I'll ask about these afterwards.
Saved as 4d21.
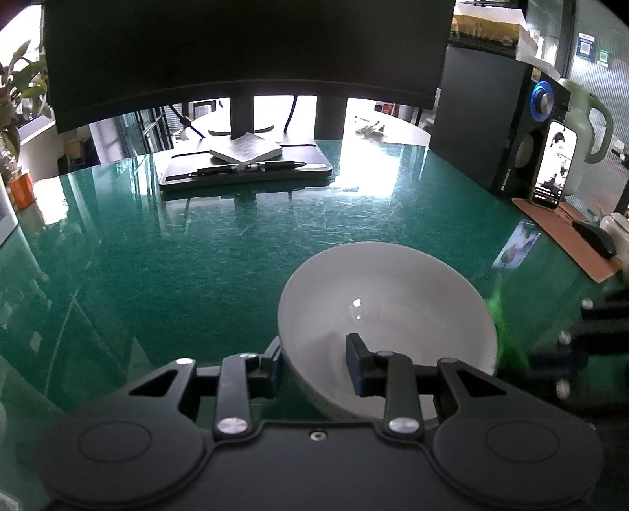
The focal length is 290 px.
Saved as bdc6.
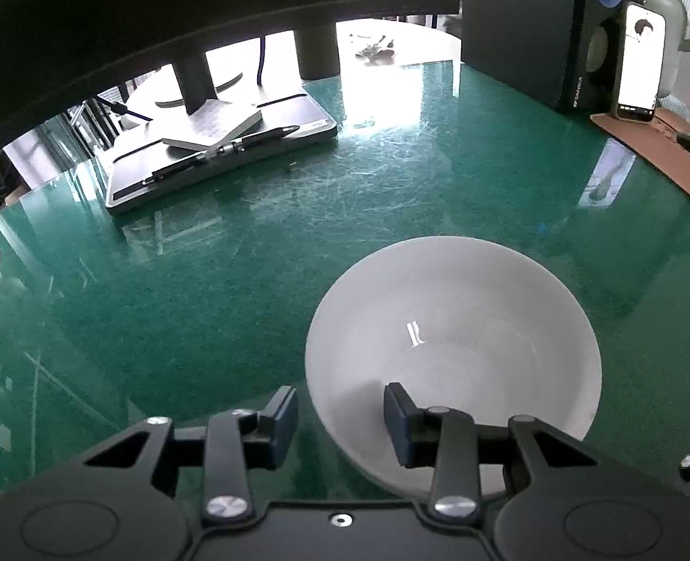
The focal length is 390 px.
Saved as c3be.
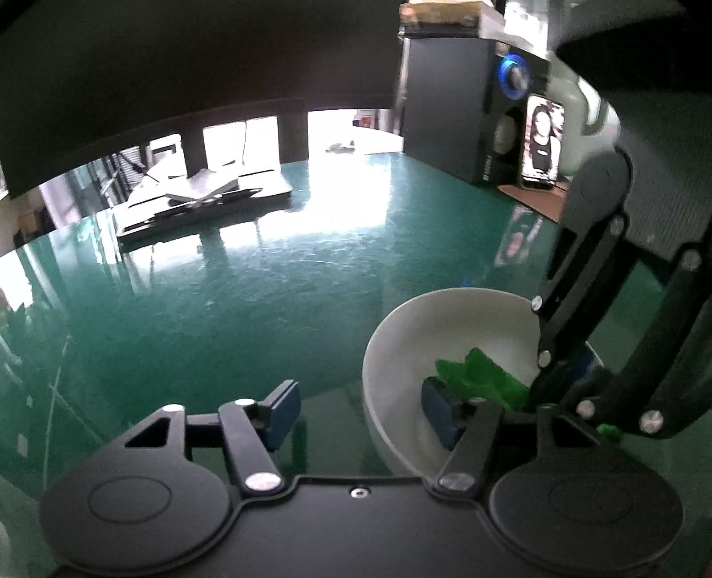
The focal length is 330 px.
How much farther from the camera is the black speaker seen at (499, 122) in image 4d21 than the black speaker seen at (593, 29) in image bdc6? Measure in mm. 50 mm.
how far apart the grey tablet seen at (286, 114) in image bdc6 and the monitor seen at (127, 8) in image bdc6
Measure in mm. About 188 mm.
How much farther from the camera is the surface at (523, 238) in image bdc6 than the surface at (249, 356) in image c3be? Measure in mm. 46 mm.
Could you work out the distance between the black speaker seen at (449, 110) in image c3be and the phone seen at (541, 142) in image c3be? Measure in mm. About 150 mm.
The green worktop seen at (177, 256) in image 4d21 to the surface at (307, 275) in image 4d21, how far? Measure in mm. About 141 mm.
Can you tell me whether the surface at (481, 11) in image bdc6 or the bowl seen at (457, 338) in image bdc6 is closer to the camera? The bowl seen at (457, 338) in image bdc6.
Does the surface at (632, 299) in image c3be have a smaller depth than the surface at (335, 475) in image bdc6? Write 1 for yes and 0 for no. 0
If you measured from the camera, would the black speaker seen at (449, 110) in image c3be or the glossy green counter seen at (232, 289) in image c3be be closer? The glossy green counter.
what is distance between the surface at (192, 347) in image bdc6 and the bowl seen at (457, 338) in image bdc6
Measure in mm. About 140 mm.
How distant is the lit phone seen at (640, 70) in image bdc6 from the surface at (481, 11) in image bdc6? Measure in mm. About 214 mm.
